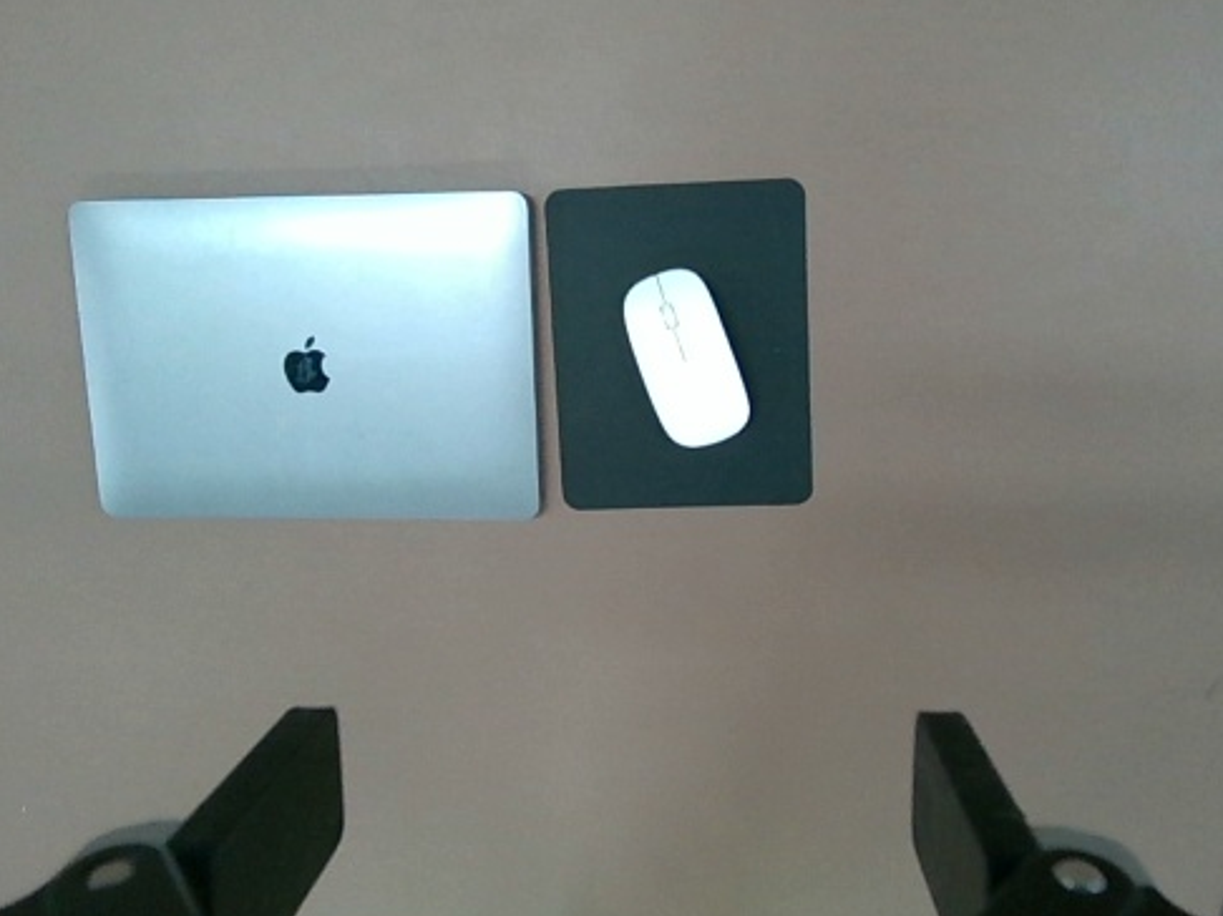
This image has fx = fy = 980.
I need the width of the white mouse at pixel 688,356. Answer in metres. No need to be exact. 0.06
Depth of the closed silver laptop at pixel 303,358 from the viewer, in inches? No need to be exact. 25
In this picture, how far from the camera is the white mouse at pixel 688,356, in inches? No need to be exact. 24
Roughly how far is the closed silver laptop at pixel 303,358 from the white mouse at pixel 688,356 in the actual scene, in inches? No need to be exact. 10
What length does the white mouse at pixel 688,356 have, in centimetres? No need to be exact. 11
